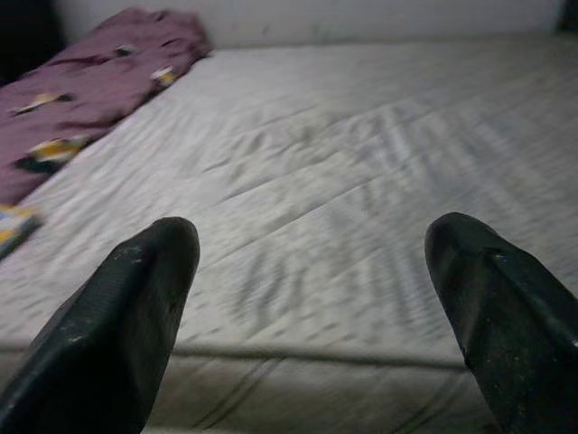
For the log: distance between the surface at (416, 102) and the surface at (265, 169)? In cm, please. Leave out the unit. 40.6
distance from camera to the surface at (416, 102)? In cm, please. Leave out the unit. 76.2
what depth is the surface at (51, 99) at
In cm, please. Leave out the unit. 85.0
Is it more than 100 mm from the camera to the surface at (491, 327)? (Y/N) N.
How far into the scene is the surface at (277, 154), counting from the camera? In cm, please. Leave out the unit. 58.9
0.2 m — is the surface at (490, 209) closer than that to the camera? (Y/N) N.
